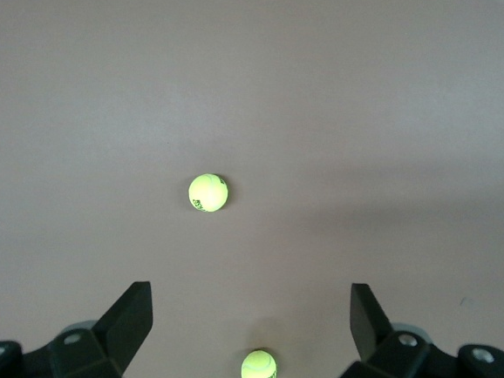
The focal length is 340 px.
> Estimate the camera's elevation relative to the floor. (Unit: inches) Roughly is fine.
About 25 inches
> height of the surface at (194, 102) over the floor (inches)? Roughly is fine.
About 0 inches
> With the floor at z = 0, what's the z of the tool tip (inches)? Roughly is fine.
About 19 inches
